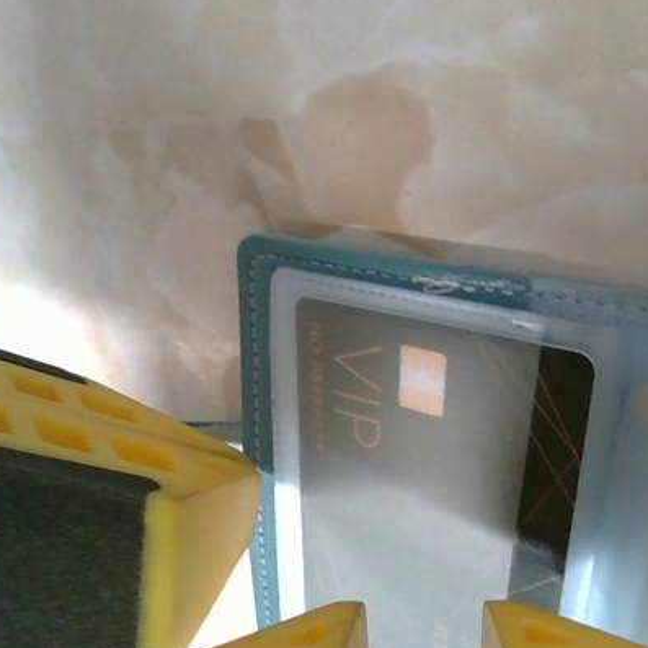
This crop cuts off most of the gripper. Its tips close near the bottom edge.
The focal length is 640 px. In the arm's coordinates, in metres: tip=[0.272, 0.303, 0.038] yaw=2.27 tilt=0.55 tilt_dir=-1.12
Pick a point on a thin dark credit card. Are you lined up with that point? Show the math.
Thin dark credit card: at (441, 434)
Spot straight below the gripper: (481, 566)
Offset right in the image: about -0.008 m
Offset up in the image: about 0.022 m
Image right, in the arm's axes = (cos(yaw), sin(yaw)) = (cos(2.27), sin(2.27)) = (-0.644, 0.765)
Image up, in the arm's axes = (-sin(yaw), cos(yaw)) = (-0.765, -0.644)
Move = offset right * image right + offset up * image up = -0.008 * (-0.644, 0.765) + 0.022 * (-0.765, -0.644) = (-0.012, -0.020) m
Goal = tip + move = (0.272, 0.303) + (-0.012, -0.020) = (0.260, 0.283) m
Distance to move = sqrt((-0.012)^2 + (-0.020)^2) = 0.023 m
Lined up (within 0.02 m)? 0.023 >= 0.02, so no
